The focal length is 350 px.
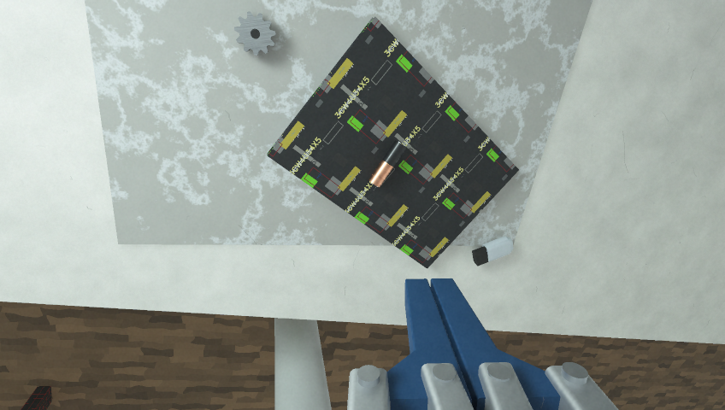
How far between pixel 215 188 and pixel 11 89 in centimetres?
17.0

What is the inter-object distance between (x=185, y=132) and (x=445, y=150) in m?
0.260

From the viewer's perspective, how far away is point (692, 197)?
513mm

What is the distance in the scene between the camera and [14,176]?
0.305 m

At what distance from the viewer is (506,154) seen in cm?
41.0

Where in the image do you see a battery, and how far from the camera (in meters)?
(387, 163), 0.353 meters

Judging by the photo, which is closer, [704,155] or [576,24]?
[576,24]

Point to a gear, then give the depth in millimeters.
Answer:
[252, 26], 291 millimeters

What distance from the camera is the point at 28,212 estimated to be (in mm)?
318

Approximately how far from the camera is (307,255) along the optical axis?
0.402m

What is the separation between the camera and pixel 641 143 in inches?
17.82

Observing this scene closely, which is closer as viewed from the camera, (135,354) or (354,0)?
(354,0)

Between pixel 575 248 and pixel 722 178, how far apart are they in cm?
24.8

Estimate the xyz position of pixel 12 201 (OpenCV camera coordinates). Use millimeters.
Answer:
(-314, -3, 312)

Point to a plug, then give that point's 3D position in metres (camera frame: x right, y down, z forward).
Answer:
(492, 250), at (0.166, 0.058, 0.444)

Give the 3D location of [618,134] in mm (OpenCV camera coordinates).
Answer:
(322, -89, 438)

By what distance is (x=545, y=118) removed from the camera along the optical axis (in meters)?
0.403

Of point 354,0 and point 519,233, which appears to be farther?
point 519,233

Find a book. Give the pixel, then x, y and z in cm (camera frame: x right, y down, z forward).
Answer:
[366,128], at (0.4, -7.6, 34.8)

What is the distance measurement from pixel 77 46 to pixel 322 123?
205 mm

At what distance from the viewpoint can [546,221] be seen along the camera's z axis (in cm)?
46.6
